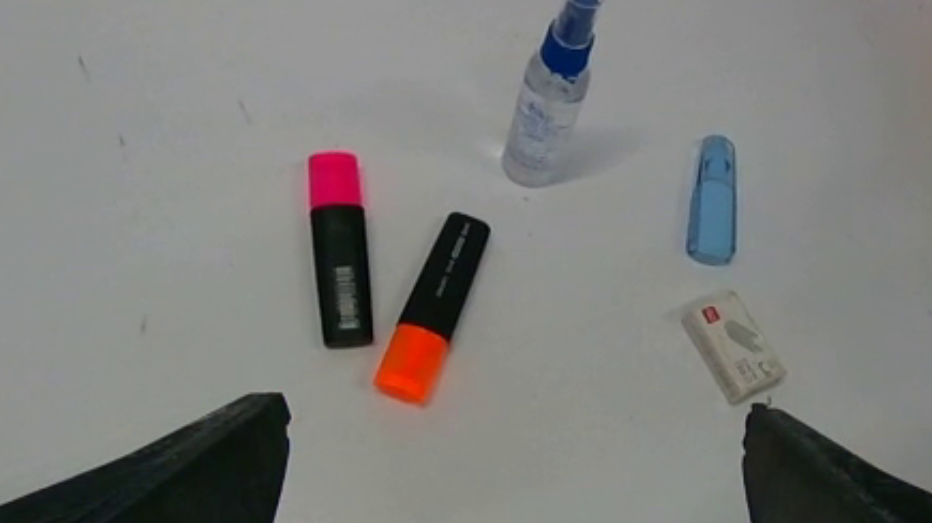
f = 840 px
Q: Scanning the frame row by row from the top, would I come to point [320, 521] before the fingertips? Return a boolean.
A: false
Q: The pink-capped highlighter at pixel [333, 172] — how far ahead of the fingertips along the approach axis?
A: about 25.0 cm
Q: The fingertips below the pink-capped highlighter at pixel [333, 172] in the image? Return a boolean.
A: true
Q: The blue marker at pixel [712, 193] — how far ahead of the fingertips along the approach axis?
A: about 28.1 cm
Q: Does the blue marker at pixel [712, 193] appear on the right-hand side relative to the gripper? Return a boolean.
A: true
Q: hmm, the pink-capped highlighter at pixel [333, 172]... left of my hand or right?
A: left
